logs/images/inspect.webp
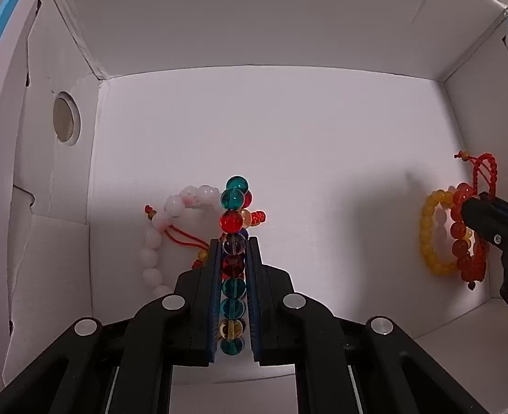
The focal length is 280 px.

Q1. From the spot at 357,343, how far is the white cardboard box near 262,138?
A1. 14.8 cm

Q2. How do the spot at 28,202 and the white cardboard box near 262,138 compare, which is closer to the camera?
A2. the spot at 28,202

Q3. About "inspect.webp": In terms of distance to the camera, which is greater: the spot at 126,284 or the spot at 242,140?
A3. the spot at 242,140

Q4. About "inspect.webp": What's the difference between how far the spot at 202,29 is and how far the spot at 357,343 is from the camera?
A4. 8.7 cm

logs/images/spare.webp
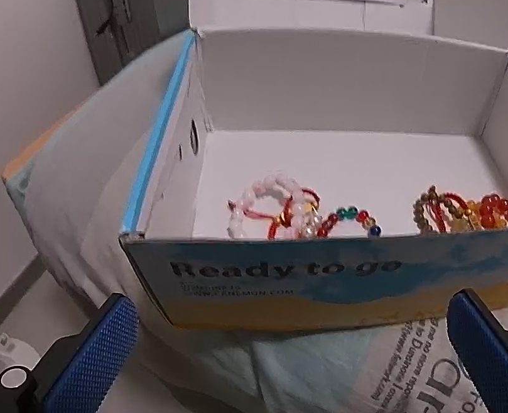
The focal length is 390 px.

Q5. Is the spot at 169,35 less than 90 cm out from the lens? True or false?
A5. true

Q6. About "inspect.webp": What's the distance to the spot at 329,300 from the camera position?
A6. 17.3 cm

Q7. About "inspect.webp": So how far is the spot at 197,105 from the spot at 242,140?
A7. 4.0 cm

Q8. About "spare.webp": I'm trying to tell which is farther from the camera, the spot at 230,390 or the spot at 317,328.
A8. the spot at 230,390

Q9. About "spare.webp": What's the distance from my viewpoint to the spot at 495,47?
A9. 35.3 cm

